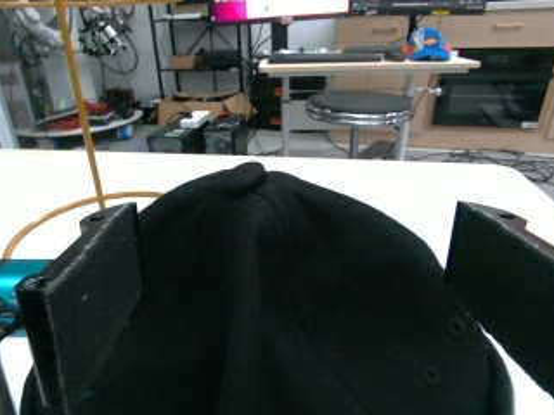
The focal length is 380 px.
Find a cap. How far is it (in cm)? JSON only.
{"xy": [426, 44], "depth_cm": 147.0}
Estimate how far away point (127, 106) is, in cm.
314.0
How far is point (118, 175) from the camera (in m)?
0.45
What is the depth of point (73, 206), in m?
0.37
